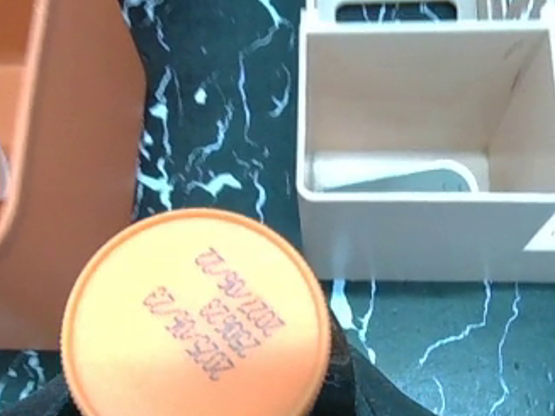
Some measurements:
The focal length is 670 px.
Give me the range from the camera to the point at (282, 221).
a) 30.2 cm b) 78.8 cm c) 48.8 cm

a

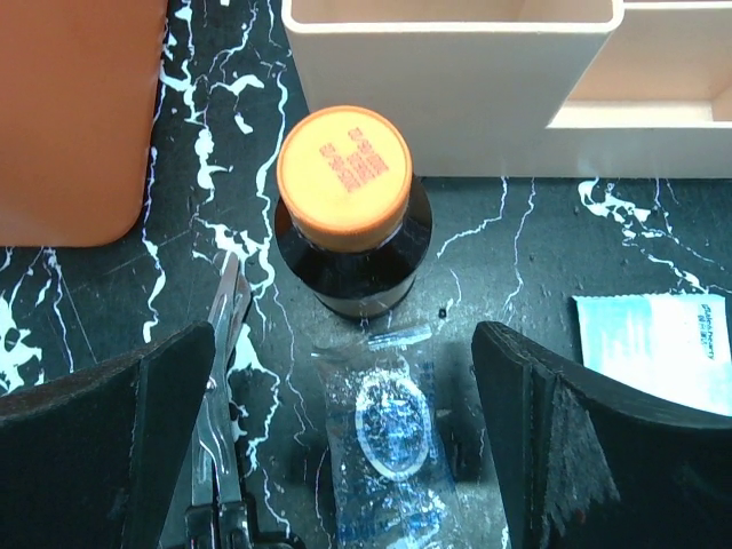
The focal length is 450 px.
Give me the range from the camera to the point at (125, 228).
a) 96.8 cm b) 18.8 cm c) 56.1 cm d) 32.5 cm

b

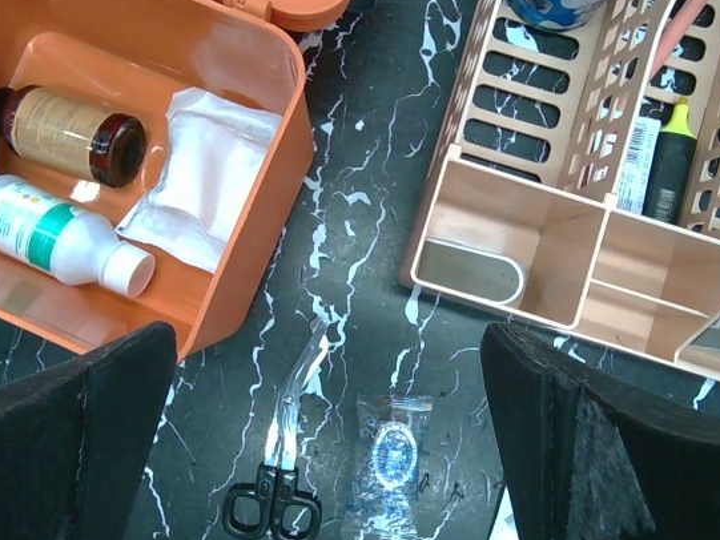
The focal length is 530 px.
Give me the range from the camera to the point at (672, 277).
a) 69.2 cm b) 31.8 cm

b

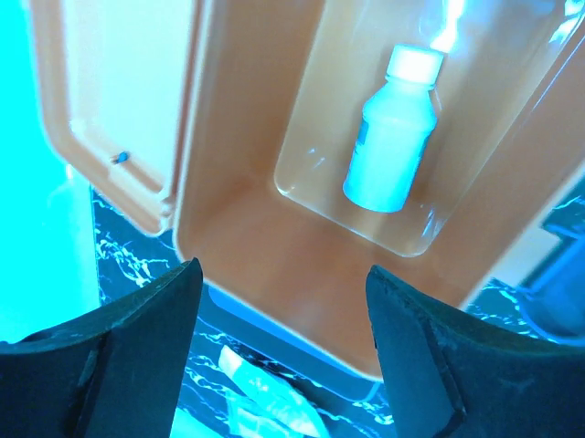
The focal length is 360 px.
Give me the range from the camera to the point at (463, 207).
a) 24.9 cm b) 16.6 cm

a

